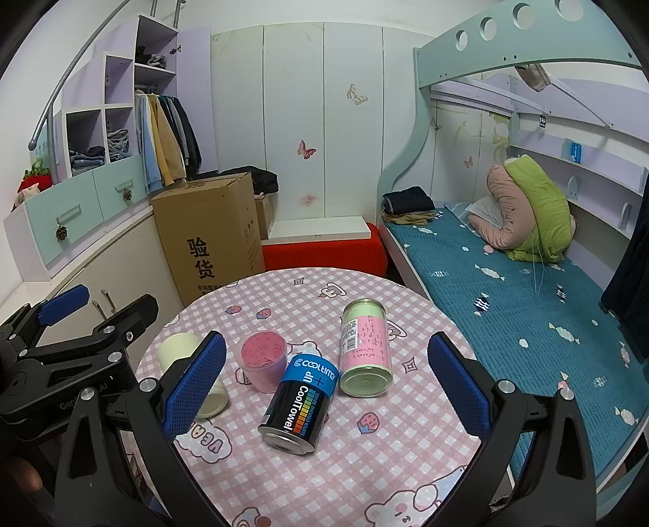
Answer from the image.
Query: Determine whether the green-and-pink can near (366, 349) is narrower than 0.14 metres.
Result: Yes
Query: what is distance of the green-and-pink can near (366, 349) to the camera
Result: 11.4 inches
